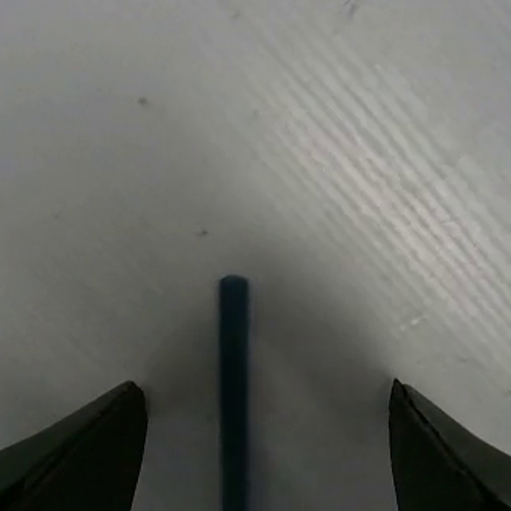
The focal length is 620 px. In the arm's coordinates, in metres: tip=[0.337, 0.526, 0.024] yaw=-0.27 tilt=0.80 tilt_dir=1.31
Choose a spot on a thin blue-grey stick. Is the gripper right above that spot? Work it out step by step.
Thin blue-grey stick: pixel (234, 289)
Spot straight below the gripper: (266, 398)
Error right in the picture ≈ -0.007 m
Error up in the picture ≈ 0.027 m
Picture right, in the arm's axes = (cos(yaw), sin(yaw)) = (cos(-0.27), sin(-0.27)) = (0.964, -0.267)
Picture up, in the arm's axes = (-sin(yaw), cos(yaw)) = (0.267, 0.964)
Move = error right × picture right + error up × picture up = -0.007 × (0.964, -0.267) + 0.027 × (0.267, 0.964) = (0.000, 0.028) m
Target = tip + move = (0.337, 0.526) + (0.000, 0.028) = (0.337, 0.554) m
Length of the move = √(0.000² + 0.028²) = 0.028 m
Lined up (within 0.02 m)? 0.028 ≥ 0.02, so no
